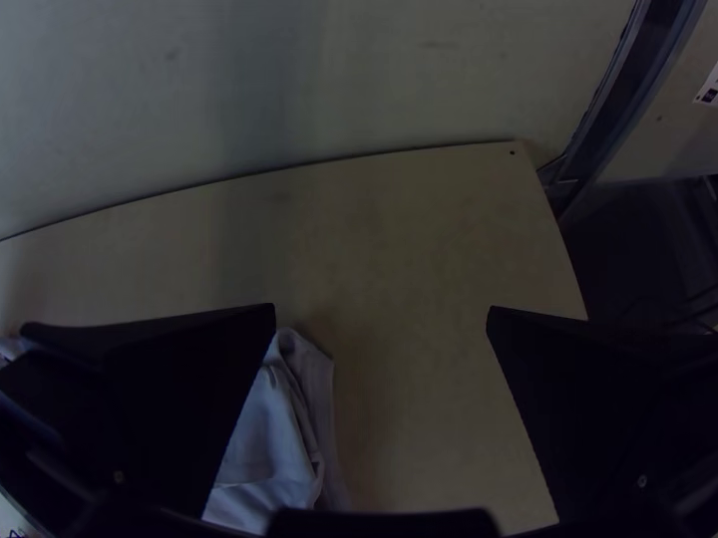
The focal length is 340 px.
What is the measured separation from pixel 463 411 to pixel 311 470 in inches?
5.75

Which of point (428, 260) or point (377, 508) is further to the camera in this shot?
point (428, 260)

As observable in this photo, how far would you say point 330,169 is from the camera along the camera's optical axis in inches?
15.59

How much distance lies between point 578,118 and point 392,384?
1.366 feet

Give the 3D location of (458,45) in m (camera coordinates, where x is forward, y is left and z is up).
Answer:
(0.270, -0.094, 0.215)

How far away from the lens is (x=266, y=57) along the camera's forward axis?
0.270 metres

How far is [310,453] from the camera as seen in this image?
25.5 cm

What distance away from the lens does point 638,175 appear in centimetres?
49.0

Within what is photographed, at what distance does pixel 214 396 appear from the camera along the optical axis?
7.5 cm

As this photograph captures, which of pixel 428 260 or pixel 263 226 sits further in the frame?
pixel 263 226

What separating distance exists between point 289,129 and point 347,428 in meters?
0.322

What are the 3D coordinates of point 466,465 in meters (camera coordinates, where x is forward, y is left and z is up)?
(0.273, -0.095, -0.189)

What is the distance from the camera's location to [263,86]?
0.989 ft

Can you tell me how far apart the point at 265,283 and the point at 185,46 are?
255 millimetres

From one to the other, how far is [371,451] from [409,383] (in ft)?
0.250

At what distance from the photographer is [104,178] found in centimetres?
38.7

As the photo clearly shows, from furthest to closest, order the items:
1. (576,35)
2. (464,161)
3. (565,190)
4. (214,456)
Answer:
1. (565,190)
2. (464,161)
3. (576,35)
4. (214,456)

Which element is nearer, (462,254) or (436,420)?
(436,420)

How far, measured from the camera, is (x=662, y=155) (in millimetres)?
428

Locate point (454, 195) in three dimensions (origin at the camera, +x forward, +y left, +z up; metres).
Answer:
(0.369, -0.107, 0.081)

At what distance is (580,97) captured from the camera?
0.328 metres

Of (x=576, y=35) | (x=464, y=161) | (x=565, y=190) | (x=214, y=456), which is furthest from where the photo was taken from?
(x=565, y=190)

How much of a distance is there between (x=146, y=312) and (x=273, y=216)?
0.198 m
